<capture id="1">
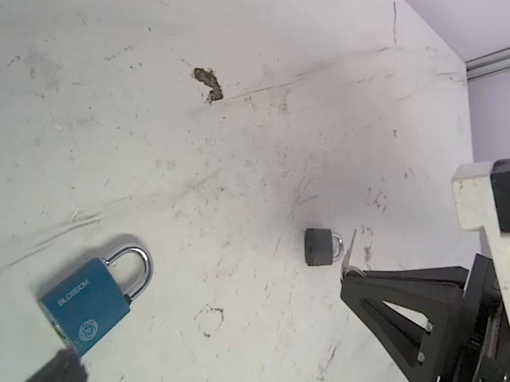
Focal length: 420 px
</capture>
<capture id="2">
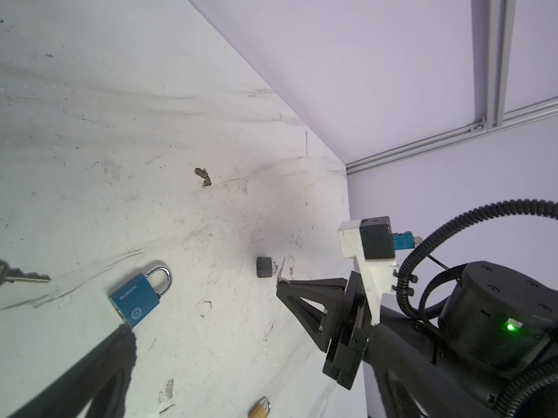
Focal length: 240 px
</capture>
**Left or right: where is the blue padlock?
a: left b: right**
a

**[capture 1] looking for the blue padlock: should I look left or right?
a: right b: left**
b

